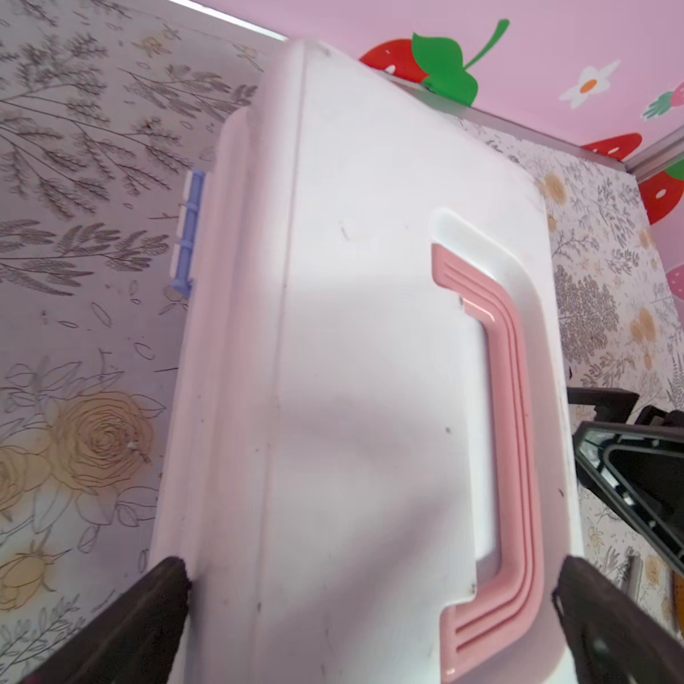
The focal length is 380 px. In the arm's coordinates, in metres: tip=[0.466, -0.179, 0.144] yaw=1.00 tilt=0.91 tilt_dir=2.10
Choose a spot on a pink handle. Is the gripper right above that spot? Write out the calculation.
Pink handle: at (481, 625)
Where the gripper would land: (356, 574)
Gap right in the picture ≈ 0.054 m
Gap up in the picture ≈ -0.021 m
Picture right, in the arm's axes = (cos(yaw), sin(yaw)) = (cos(1.00), sin(1.00)) = (0.540, 0.841)
Picture up, in the arm's axes = (-sin(yaw), cos(yaw)) = (-0.841, 0.540)
Move = gap right · picture right + gap up · picture up = 0.054 · (0.540, 0.841) + (-0.021) · (-0.841, 0.540) = (0.047, 0.034) m
Goal = tip + move = (0.466, -0.179) + (0.047, 0.034) = (0.513, -0.145) m
Distance to move = √(0.047² + 0.034²) = 0.058 m
Lined up (within 0.02 m)? 0.058 ≥ 0.02, so no
